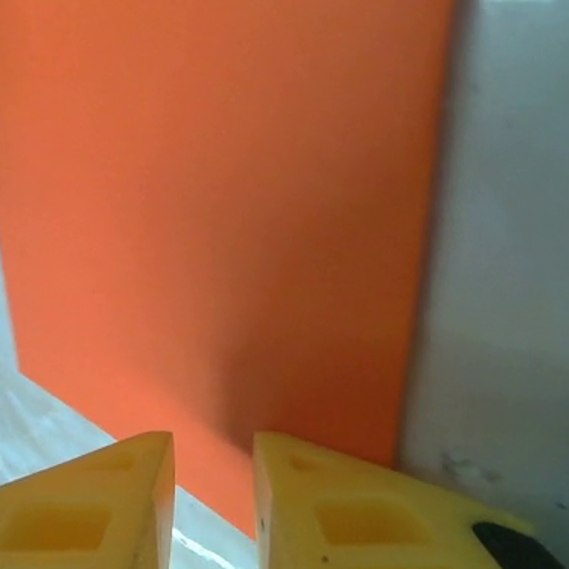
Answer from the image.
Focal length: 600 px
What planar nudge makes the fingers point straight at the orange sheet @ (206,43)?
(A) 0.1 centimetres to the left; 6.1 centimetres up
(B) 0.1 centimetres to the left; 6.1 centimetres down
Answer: A
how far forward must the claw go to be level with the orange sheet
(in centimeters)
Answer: 1.1 centimetres
